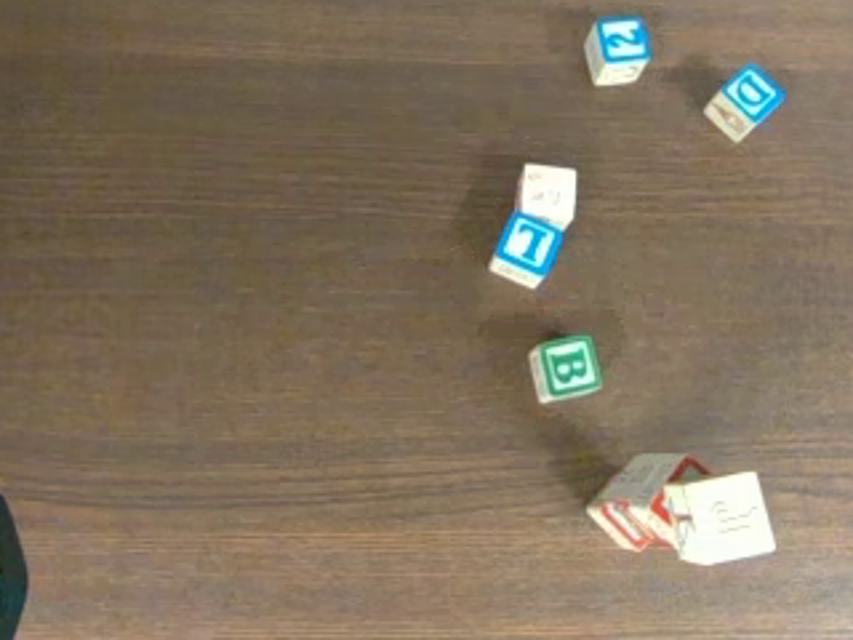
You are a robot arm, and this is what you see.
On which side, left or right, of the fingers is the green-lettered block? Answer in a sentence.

To line up with the green-lettered block, the gripper must shift right.

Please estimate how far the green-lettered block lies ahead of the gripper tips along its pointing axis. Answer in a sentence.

In the pointing direction, the distance still to close between the jaws and the green-lettered block is 32.3 cm.

